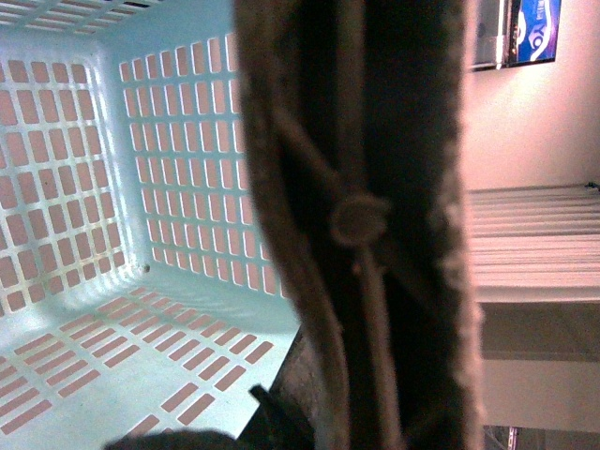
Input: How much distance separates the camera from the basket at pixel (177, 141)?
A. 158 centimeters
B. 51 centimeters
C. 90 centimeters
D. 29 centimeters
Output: D
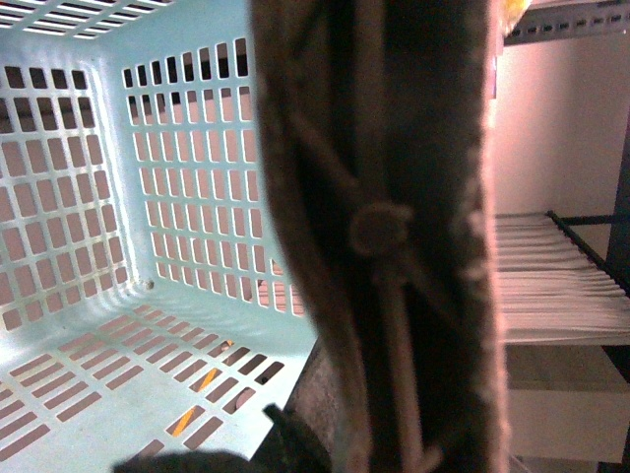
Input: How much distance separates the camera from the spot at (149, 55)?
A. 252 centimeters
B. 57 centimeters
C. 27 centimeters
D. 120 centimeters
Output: C
